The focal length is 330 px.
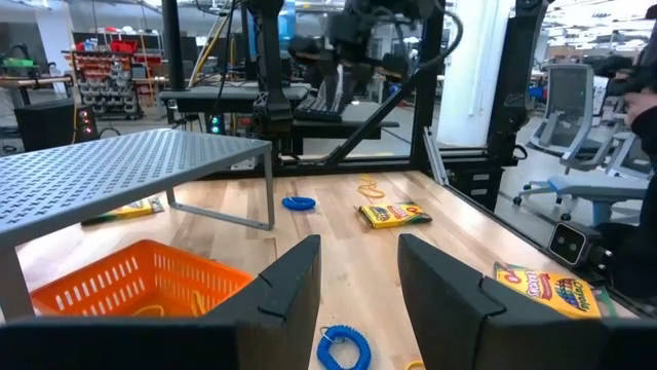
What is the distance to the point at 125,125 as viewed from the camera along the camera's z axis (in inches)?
169.67

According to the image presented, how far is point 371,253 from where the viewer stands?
1.482 feet

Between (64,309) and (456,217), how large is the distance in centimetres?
52.8

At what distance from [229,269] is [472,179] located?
2.321 ft

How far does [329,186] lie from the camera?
69.9 centimetres

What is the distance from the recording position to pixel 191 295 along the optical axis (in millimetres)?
338

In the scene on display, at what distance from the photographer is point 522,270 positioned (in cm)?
39.6

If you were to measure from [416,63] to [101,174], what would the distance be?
64.6 cm

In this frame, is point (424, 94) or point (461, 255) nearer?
point (461, 255)

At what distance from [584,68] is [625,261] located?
7.931ft

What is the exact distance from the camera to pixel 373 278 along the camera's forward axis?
15.75 inches

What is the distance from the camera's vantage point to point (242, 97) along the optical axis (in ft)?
3.579

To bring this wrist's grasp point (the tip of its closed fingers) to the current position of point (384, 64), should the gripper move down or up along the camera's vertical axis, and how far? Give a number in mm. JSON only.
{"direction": "up", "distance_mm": 201}

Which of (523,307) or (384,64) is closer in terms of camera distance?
(523,307)

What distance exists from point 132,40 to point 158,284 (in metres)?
4.757

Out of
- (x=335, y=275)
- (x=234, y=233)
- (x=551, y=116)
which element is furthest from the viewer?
(x=551, y=116)

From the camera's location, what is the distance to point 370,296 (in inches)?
14.43

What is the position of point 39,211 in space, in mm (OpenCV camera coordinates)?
(-212, 16, 239)

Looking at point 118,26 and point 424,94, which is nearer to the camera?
point 424,94

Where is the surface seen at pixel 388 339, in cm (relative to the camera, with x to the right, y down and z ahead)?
(5.3, 14.0, 30.7)

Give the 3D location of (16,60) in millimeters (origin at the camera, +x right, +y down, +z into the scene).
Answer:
(-3657, -1491, 3835)

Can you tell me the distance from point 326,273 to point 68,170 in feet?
0.961

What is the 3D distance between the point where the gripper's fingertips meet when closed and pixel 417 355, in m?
0.231

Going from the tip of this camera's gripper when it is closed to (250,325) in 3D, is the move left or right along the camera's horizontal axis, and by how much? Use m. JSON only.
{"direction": "left", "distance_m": 0.020}

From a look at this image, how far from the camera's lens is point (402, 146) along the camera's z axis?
3.037 ft

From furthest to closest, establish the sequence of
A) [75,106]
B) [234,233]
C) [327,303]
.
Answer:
[75,106]
[234,233]
[327,303]

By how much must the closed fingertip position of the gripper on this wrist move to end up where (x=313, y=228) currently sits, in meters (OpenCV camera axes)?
(-0.038, 0.043, 0.410)
